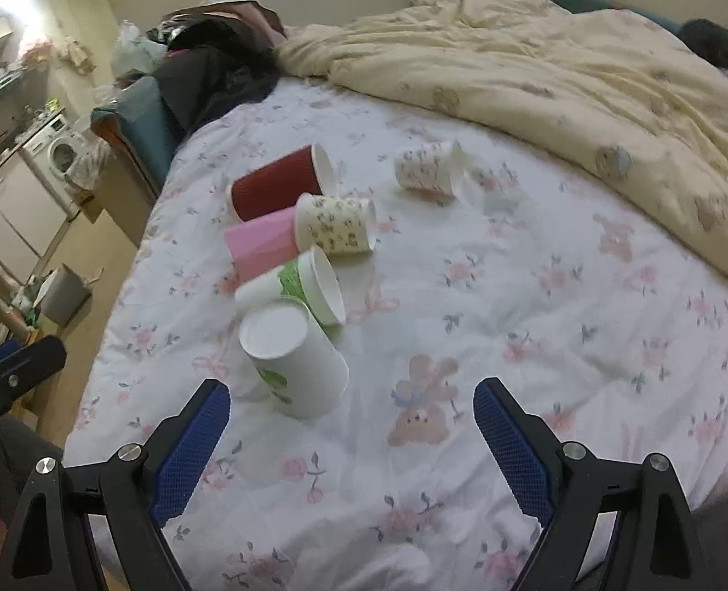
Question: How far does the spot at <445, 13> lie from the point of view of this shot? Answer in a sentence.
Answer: Looking through the camera, the spot at <445, 13> is about 85.0 cm away.

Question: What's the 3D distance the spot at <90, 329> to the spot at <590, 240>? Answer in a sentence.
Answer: The distance from the spot at <90, 329> to the spot at <590, 240> is 162.1 cm.

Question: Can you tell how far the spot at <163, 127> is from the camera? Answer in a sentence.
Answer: In camera coordinates, the spot at <163, 127> has a depth of 55.6 cm.

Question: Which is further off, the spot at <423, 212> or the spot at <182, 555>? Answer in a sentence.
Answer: Of the spot at <423, 212> and the spot at <182, 555>, the one farther from the camera is the spot at <423, 212>.

